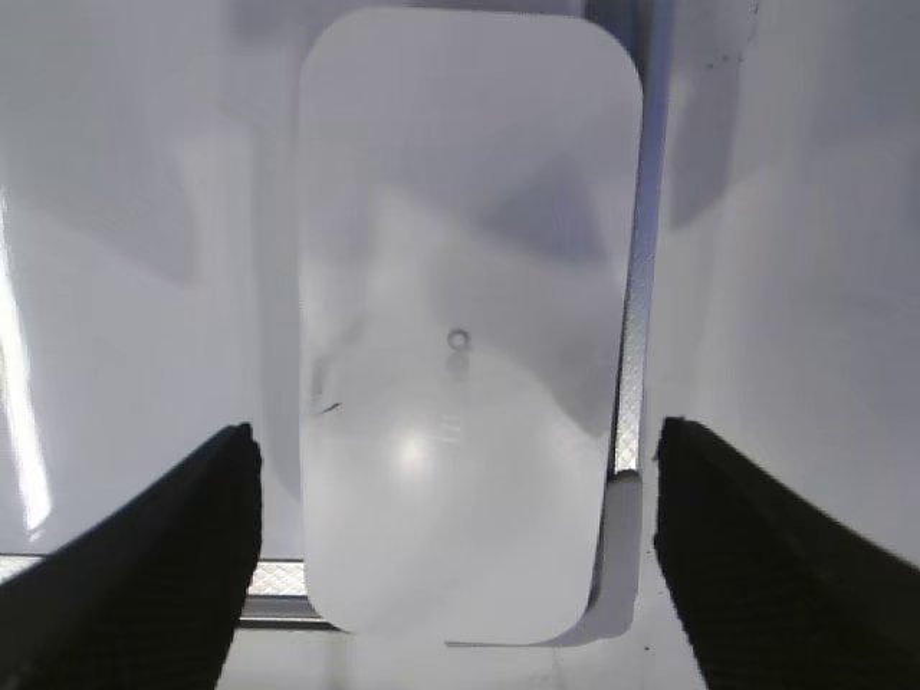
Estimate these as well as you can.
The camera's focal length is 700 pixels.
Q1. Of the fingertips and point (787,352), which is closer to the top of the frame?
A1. Point (787,352).

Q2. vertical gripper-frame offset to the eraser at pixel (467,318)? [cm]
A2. Up: 2.0cm.

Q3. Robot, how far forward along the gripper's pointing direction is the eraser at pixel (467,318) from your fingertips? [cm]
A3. 1.8cm.

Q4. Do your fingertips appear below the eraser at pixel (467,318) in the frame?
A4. Yes.

